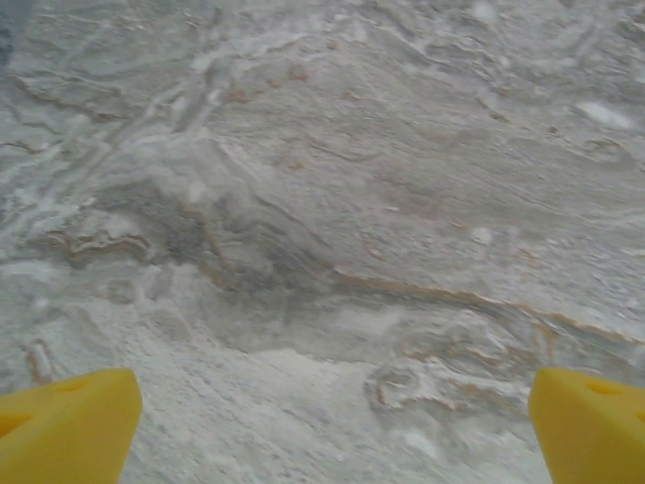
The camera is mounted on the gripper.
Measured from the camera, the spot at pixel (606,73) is 0.254 m away.
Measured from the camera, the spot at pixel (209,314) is 0.227 m away.
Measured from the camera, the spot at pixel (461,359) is 0.205 m away.
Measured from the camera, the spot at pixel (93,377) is 0.084 m away.
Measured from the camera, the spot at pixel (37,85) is 0.301 m away.
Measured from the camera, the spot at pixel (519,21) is 0.275 m away.
